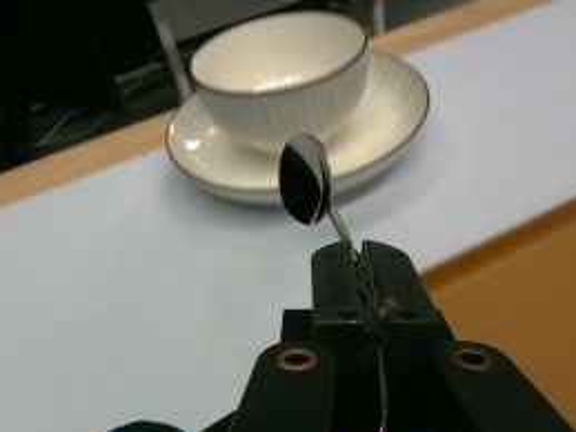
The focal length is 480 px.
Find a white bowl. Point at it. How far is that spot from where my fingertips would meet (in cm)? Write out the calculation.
Where the fingertips would meet: at (352, 299), depth ~ 11.4 cm
White bowl: at (281, 70), depth ~ 34.7 cm
Forward = object depth - fingertip depth = 34.7 - 11.4 = 23.3 cm
Right of the fingertips ~ -3.1 cm
Down from the fingertips ~ -15.0 cm
Straight-line distance = sqrt(forward**2 + right**2 + down**2) = sqrt(23.3**2 + (-3.1)**2 + (-15.0)**2) = 27.9 cm
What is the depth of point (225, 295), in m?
0.267
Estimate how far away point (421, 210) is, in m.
0.289
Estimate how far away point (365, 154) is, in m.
0.320
